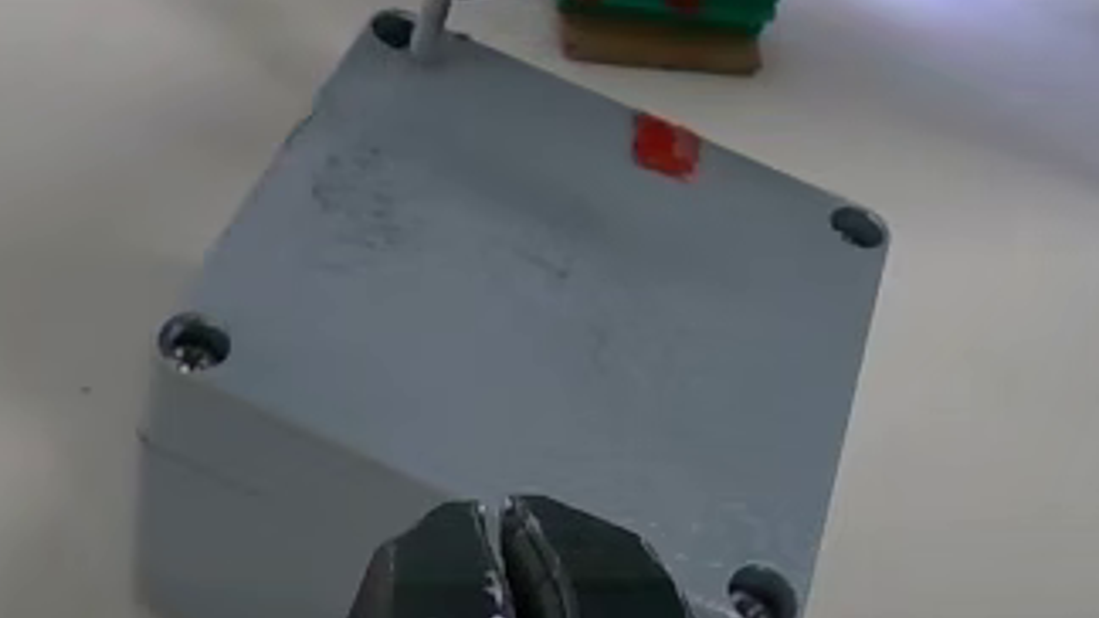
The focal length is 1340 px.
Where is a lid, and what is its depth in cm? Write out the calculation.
Pixel: (554, 252)
Edge pixels: (262, 181), (843, 437)
Span in the image = √((843 - 262)² + (437 - 181)²) = 635 px
True span ≈ 7.1 cm
Depth = focal length · true span / span in the image = 1340 · 7.1 / 635 = 15.0 cm
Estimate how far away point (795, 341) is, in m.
0.15
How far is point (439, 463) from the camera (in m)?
0.14
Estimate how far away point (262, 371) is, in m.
0.14
